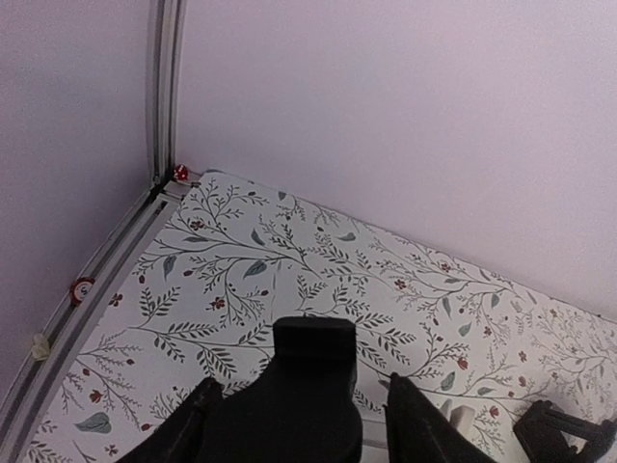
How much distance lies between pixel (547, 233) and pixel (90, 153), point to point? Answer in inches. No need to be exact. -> 24 inches
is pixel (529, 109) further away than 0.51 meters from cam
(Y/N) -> N
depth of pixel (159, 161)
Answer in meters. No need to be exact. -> 0.43 meters
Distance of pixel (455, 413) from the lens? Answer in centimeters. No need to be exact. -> 20 centimeters
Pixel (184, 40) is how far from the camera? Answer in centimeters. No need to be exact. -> 33 centimeters
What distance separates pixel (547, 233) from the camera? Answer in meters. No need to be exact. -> 0.40 meters
